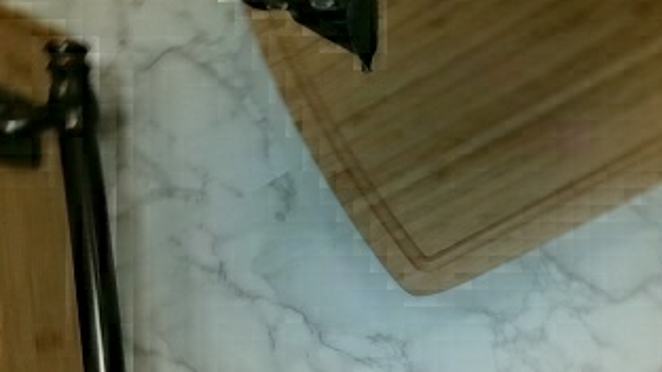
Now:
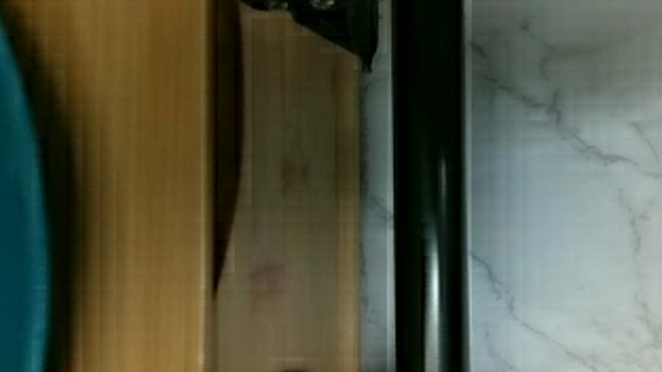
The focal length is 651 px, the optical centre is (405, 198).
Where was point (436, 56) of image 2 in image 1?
[96, 279]
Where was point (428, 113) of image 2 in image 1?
[94, 308]
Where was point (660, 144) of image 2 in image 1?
[279, 285]
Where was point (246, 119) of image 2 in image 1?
[0, 325]
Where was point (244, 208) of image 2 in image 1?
[3, 370]
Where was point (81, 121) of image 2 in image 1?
out of view
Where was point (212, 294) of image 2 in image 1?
out of view
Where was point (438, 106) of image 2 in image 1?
[99, 304]
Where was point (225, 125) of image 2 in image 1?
out of view
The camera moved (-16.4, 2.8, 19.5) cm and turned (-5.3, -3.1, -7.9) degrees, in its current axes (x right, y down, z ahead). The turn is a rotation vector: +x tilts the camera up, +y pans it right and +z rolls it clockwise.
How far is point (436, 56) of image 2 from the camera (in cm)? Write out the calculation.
In image 1: (96, 279)
Lens distortion: small
Without the rotation = (96, 279) rotated by (5.3, 3.1, 7.9) degrees = (135, 178)
Disparity in x = 135 - 436 = -301 px
Pixels from centre = 135 - 405 = -270 px
Depth = (focal length * move right - pixels from centre * move ahead) / disparity = (651 * (-16.4) - (-270) * 19.5) / (-301) = (-10676.4 - (-5265)) / (-301) = -5411.4 / (-301) = 18.0 cm
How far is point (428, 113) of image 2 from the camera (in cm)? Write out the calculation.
In image 1: (94, 308)
Lens distortion: small
Without the rotation = (94, 308) rotated by (5.3, 3.1, 7.9) degrees = (131, 205)
Disparity in x = 131 - 428 = -297 px
Pixels from centre = 131 - 405 = -274 px
Depth = (focal length * move right - pixels from centre * move ahead) / disparity = (651 * (-16.4) - (-274) * 19.5) / (-297) = (-10676.4 - (-5343)) / (-297) = -5333.4 / (-297) = 18.0 cm
